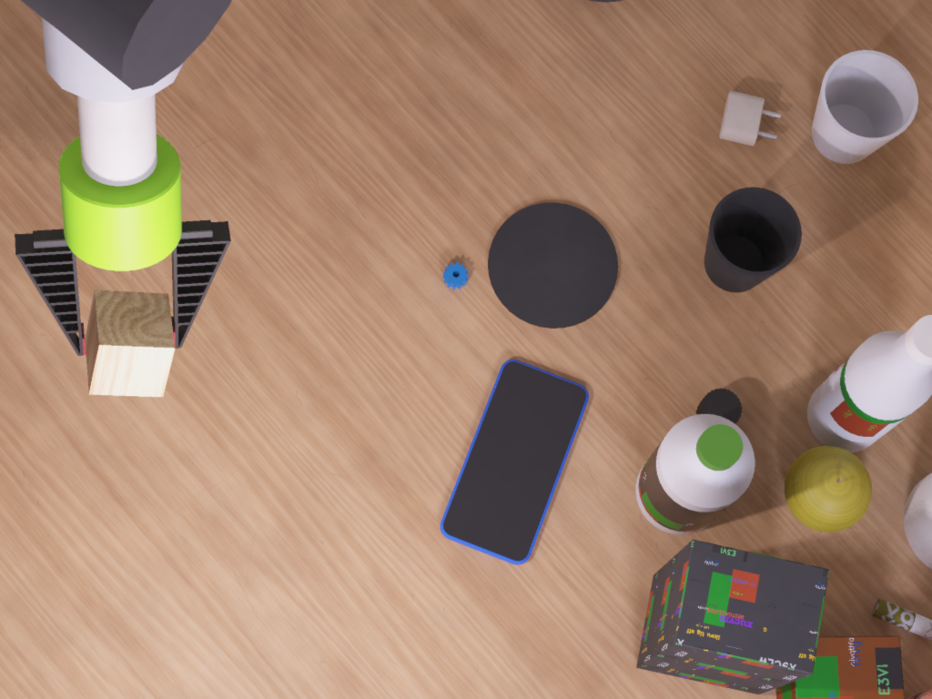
Prompt: What is the depth value of the bottle seen at [694, 474] in meters? Format: JSON
Response: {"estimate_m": 1.29}

Prompt: Say the depth of the phone seen at [514, 462]. In meters, please. Format: JSON
Response: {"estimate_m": 1.42}

Prompt: i need the depth for the plug seen at [744, 118]
In meters, please. Format: JSON
Response: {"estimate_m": 1.50}

Prompt: Let me know the depth of the surface at [824, 422]. In meters, please. Format: JSON
Response: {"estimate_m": 1.41}

Prompt: depth from camera for the gear seen at [453, 279]
In meters, please. Format: JSON
Response: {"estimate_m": 1.45}

Prompt: I want to know how far the surface at [64, 288] is from the camera. In meters, please. Format: JSON
Response: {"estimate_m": 1.14}

Prompt: Would you say the surface at [50, 59] sits under 0.6 meters away from the camera? Format: JSON
Response: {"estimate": false}

